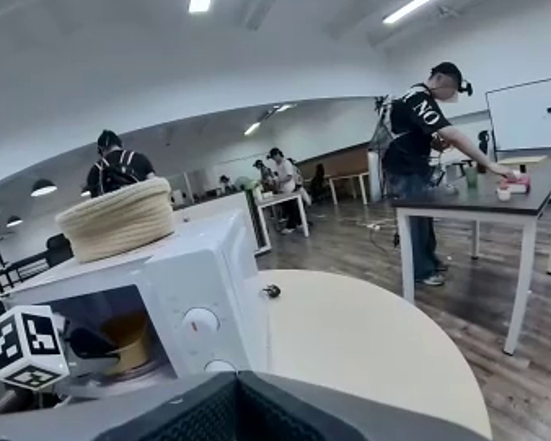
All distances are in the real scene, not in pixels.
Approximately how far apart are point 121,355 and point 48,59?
4.158 metres

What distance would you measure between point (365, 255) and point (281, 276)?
7.628ft

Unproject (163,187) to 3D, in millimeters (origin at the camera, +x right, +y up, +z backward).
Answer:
(-173, 55, -361)

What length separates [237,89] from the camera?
3.421 metres

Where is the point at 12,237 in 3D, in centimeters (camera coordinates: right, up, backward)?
(-496.1, -17.9, -312.6)

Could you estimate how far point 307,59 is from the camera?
3879 mm

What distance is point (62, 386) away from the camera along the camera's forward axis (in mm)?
305

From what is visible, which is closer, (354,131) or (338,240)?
(338,240)

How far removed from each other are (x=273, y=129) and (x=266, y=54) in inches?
74.64

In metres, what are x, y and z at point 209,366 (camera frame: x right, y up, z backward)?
(-0.075, -0.172, -0.253)

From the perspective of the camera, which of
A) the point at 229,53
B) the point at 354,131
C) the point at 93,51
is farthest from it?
the point at 354,131

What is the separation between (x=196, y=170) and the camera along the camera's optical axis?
478.1 cm

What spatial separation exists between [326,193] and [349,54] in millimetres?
3012

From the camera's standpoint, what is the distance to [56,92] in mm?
2343

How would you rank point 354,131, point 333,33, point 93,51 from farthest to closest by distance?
1. point 354,131
2. point 333,33
3. point 93,51

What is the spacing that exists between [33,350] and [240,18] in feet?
14.548

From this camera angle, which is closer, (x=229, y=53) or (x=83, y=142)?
(x=83, y=142)

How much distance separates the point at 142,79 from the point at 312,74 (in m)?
2.660

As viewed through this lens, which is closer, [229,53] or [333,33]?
[229,53]

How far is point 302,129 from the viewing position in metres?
5.626

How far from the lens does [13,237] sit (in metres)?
3.144

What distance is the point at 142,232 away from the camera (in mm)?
329

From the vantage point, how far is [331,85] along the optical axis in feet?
13.484
